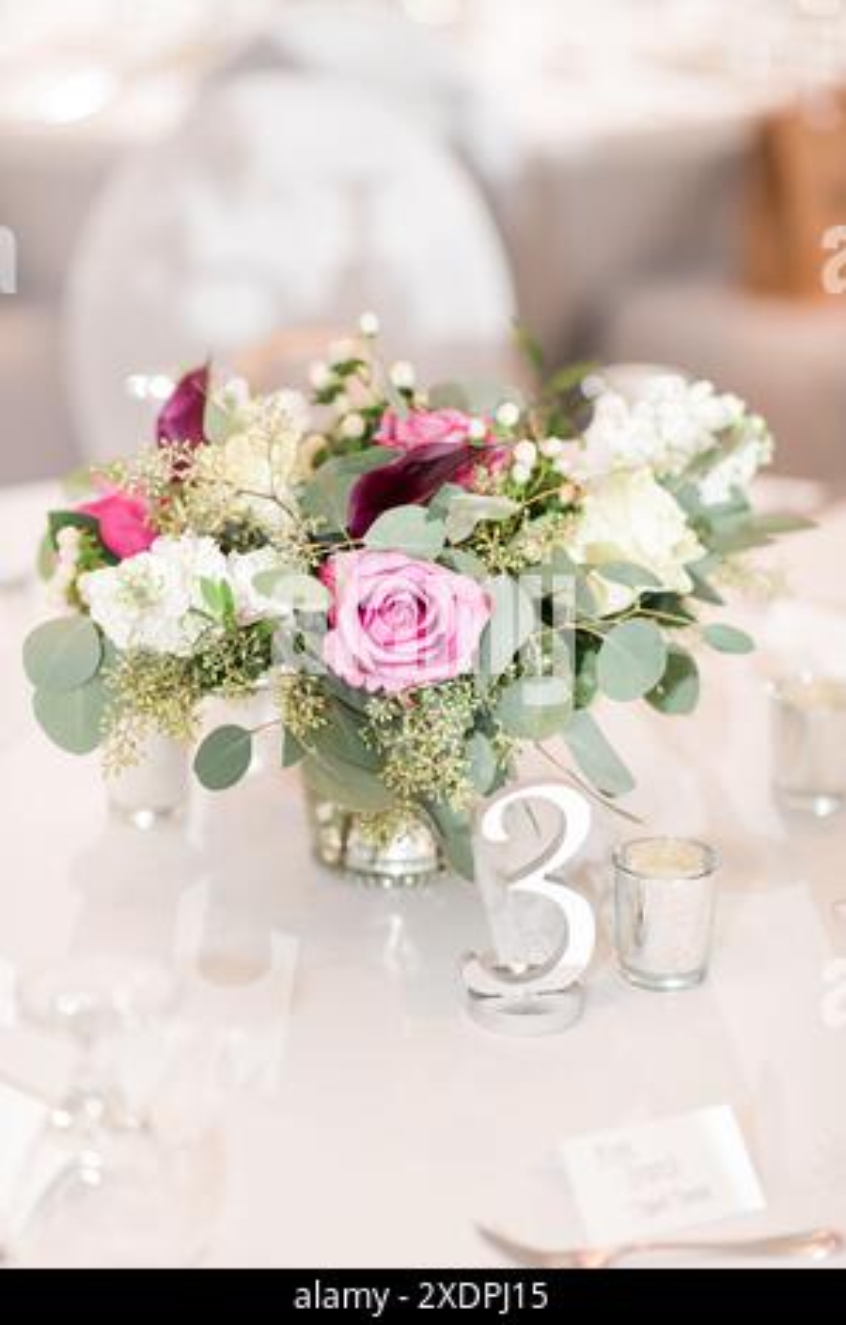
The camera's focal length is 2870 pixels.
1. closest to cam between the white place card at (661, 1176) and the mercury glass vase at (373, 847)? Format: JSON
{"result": "white place card"}
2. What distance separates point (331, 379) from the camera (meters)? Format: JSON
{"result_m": 1.53}
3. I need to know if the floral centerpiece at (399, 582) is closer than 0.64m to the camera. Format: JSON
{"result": false}
